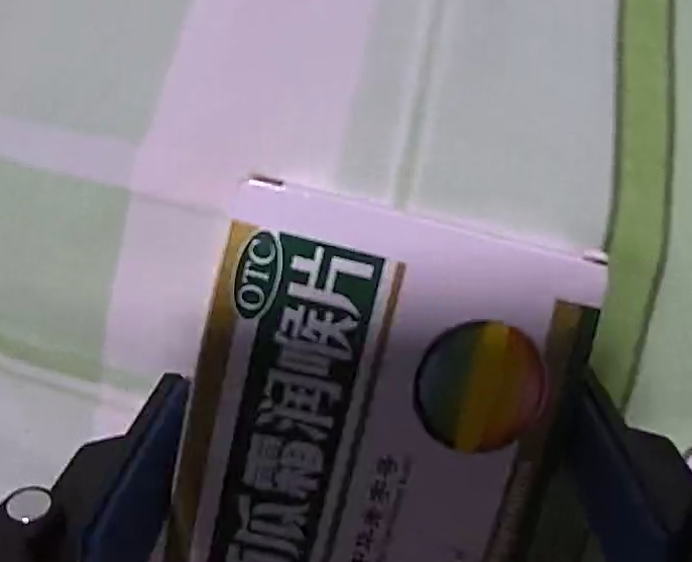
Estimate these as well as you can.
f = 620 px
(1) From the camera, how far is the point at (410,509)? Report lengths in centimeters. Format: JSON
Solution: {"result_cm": 10.0}
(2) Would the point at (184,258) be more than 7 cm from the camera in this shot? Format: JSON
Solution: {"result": true}
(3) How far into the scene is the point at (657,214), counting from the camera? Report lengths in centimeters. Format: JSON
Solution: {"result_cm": 12.7}
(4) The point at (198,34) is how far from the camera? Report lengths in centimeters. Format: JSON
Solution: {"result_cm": 12.6}
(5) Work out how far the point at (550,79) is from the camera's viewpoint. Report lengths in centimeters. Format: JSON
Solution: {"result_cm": 12.8}
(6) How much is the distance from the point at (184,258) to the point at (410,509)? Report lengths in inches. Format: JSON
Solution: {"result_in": 2.6}
